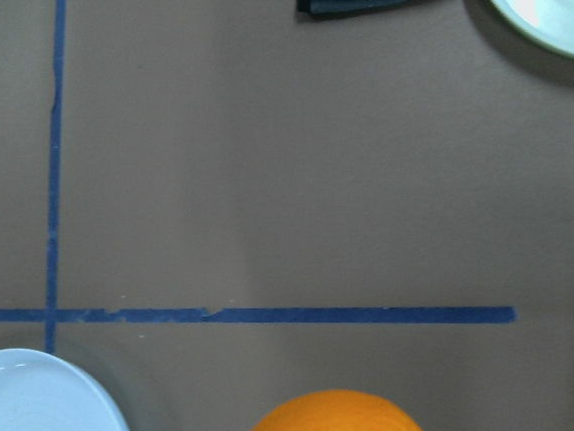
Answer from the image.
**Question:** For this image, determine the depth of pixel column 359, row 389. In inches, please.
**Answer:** 11.3

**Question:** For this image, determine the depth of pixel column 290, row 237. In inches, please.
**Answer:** 12.3

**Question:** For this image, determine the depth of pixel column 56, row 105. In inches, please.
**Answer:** 14.9

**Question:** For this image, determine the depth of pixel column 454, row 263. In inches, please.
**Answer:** 11.1

